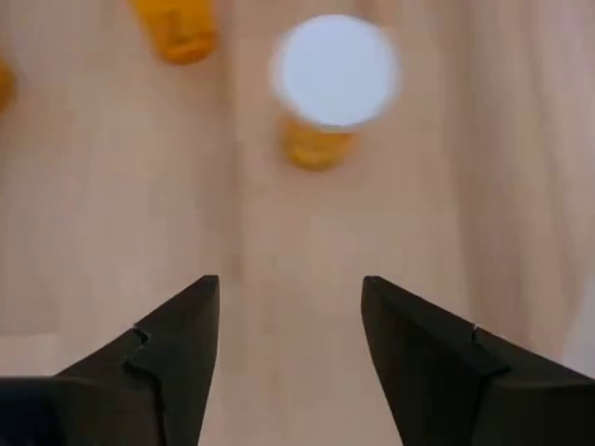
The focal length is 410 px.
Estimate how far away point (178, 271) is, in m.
0.207
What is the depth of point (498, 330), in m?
0.198
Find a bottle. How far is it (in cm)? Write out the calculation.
Pixel: (334, 62)
Opposite edges: (280, 100), (399, 79)
Apparent size = sqrt((399 - 280)^2 + (100 - 79)^2) = 121 px
Actual size: about 4.5 cm
Distance = focal length * actual size / apparent size = 410 * 4.5 / 121 = 15.2 cm
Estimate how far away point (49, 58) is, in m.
0.229
